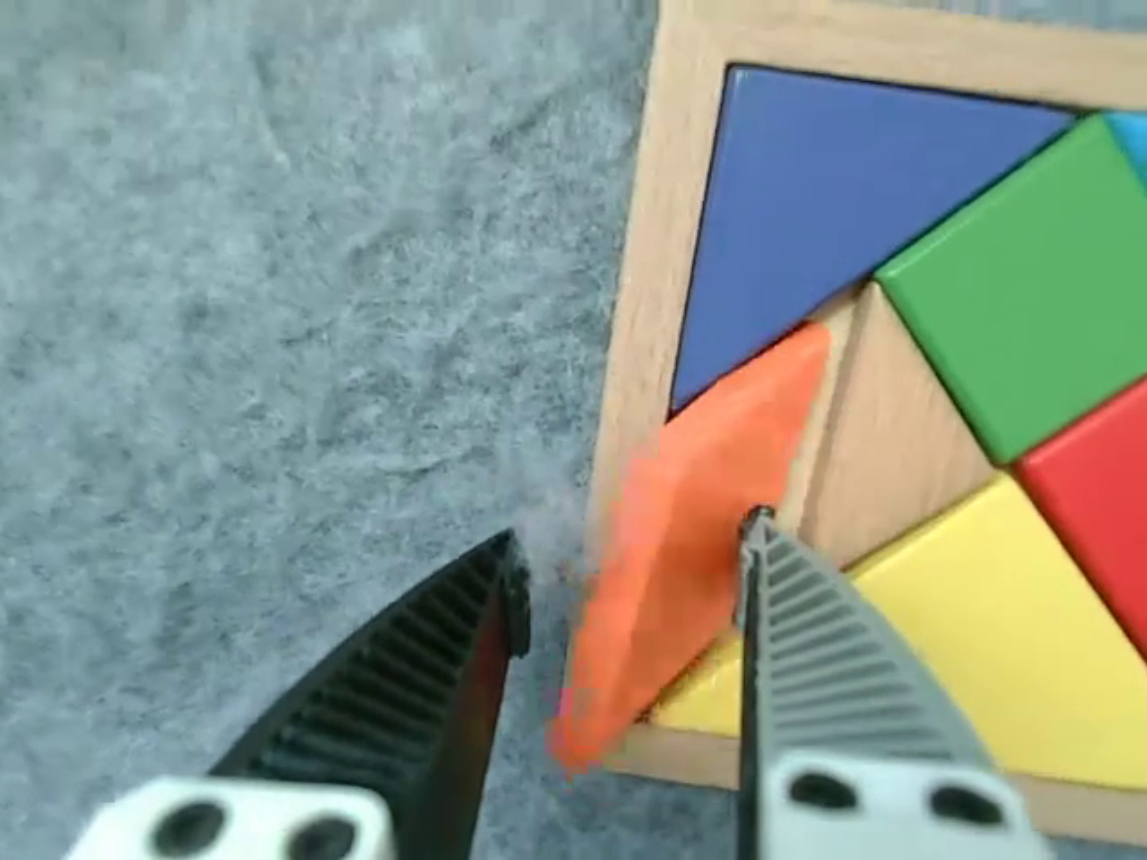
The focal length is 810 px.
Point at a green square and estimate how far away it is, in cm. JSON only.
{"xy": [1031, 289], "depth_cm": 11.3}
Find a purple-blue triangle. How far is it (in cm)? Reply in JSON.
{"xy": [843, 199], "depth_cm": 11.4}
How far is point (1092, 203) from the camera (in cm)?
11.0
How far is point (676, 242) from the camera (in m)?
0.117
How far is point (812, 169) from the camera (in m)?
0.114
